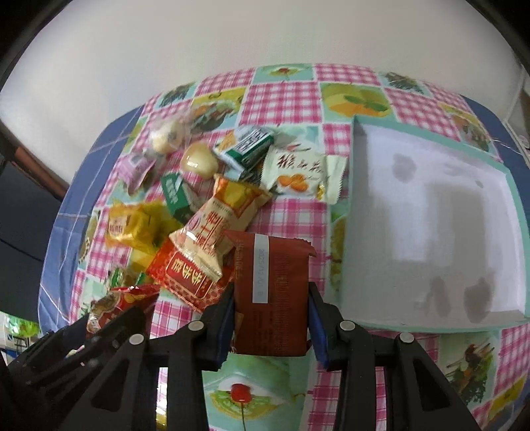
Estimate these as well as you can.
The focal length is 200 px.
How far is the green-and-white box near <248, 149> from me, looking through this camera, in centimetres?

21.7 cm

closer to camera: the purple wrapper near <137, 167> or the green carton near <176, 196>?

the green carton

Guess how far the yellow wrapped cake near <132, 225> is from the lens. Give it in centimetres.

19.4 cm

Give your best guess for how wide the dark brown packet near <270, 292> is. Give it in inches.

1.5 in

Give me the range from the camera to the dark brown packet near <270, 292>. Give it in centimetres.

10.2 cm

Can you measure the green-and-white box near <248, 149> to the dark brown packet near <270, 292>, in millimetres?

171 mm

